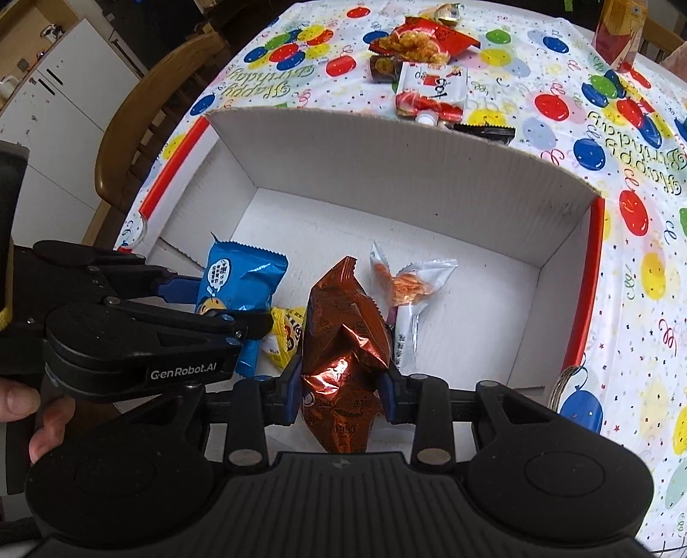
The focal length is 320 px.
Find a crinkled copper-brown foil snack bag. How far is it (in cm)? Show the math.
Location: (347, 345)
Opposite edges: (302, 353), (390, 355)
Size in the image = sqrt((390 - 302)^2 + (355 - 353)^2) = 88 px
Real size ≈ 3.5 cm
Distance = focal length * real size / size in the image = 320 * 3.5 / 88 = 12.7 cm
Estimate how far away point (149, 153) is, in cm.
52.4
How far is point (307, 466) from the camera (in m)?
0.054
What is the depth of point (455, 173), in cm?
17.6
